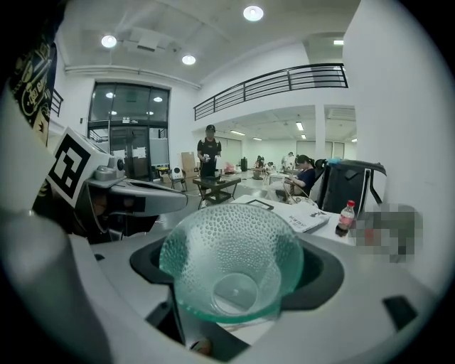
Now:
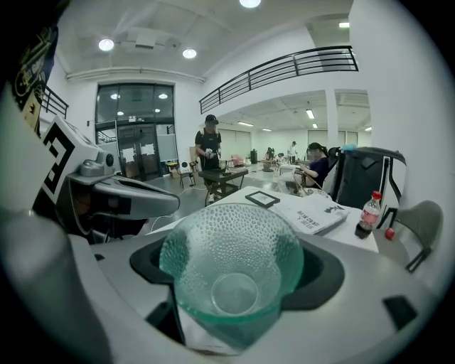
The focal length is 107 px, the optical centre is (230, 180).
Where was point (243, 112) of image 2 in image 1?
[236, 122]
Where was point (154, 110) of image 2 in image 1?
[148, 113]
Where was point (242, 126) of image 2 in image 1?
[234, 135]
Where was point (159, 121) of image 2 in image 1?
[153, 124]
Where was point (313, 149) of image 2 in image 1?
[301, 161]
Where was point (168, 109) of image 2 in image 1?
[162, 113]
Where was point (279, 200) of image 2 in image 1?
[273, 207]
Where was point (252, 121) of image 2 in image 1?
[244, 130]
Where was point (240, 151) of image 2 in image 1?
[231, 159]
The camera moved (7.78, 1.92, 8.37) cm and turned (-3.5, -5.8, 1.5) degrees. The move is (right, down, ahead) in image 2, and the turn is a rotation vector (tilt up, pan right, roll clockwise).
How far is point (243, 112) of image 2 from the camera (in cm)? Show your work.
Same point in image 1: (236, 122)
Lens distortion: too large to triangulate
Depth by eye ≈ 373.1 cm
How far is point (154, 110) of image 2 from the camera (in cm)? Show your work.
Same point in image 1: (148, 113)
Lens distortion: too large to triangulate
Depth by eye ≈ 374.6 cm
